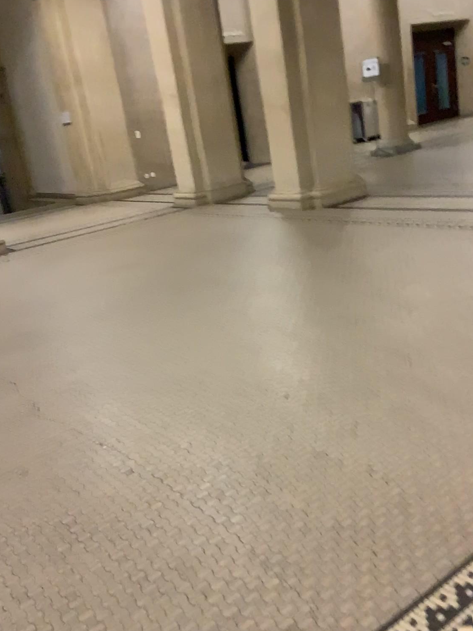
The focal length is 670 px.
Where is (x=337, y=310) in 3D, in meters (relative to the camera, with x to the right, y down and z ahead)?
(0.66, -0.03, 4.38)

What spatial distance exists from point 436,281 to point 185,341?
1793 mm

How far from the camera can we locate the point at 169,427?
124 inches

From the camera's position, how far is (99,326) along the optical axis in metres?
4.91

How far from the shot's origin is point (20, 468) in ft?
9.89

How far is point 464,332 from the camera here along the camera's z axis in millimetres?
3675

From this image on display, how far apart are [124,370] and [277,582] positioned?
2.17 meters

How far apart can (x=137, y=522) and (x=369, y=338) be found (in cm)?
187

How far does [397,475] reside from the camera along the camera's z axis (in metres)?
2.45

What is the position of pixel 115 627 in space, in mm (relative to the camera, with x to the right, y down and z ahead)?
(-352, 909, 1954)

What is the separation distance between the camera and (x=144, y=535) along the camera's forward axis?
2.36 meters

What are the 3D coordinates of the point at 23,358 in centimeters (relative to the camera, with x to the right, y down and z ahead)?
(-142, 28, 452)

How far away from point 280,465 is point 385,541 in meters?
0.64

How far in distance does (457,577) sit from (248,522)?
73 centimetres

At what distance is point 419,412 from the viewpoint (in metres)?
2.89

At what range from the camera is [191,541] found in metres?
2.28

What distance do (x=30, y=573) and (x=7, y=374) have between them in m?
2.20

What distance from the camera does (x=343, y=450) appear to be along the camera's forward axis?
269 cm
